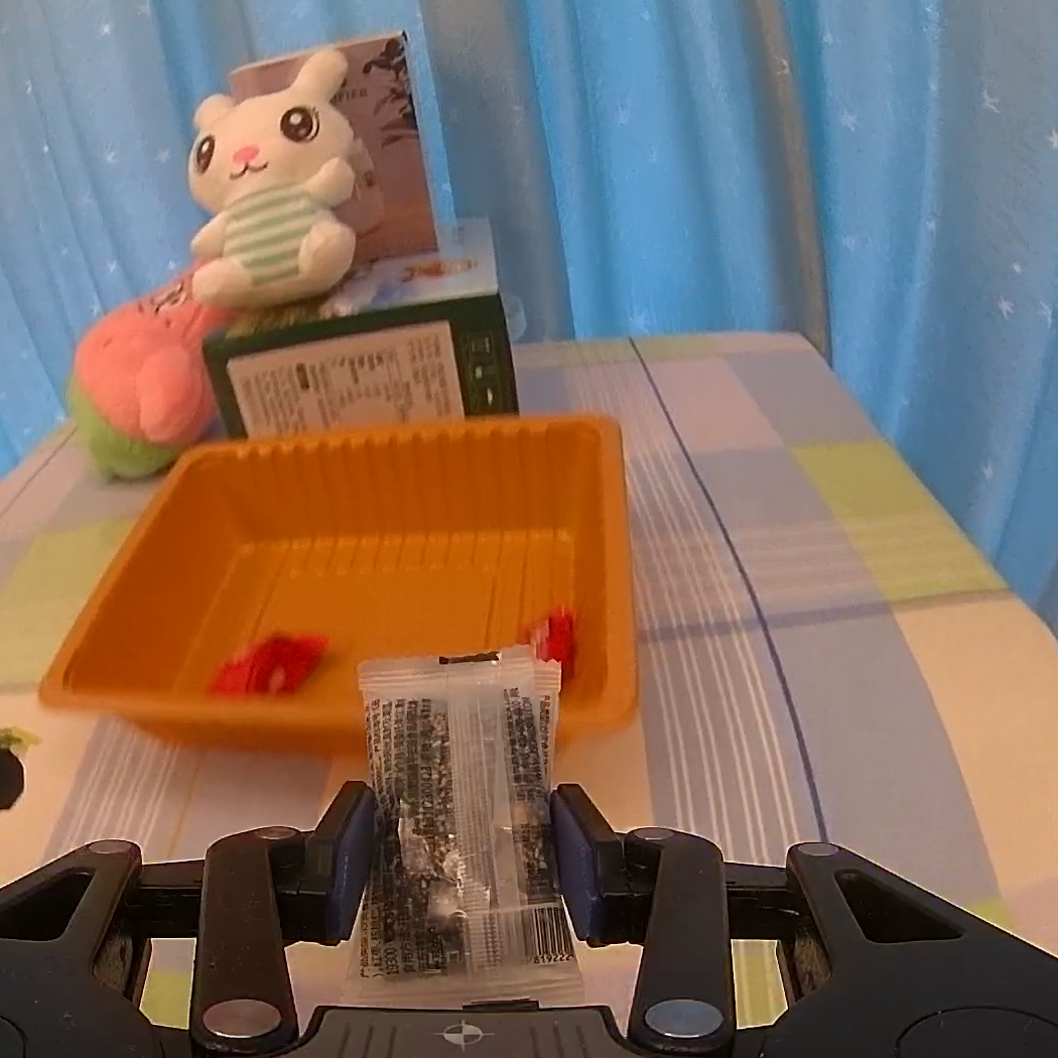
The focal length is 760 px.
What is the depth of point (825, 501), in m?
0.438
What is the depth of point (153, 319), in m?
0.557
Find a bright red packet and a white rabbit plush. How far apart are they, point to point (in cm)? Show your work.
Bright red packet: at (270, 667), depth ≈ 36.8 cm
White rabbit plush: at (270, 171), depth ≈ 42.2 cm
Gap in the image plane ≈ 31.9 cm
Depth gap = 42.2 - 36.8 = 5.4 cm
Straight-line distance = √(gap in the image plane² + depth gap²) = √(31.9² + 5.4²) = 32.4 cm
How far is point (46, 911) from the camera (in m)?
0.074
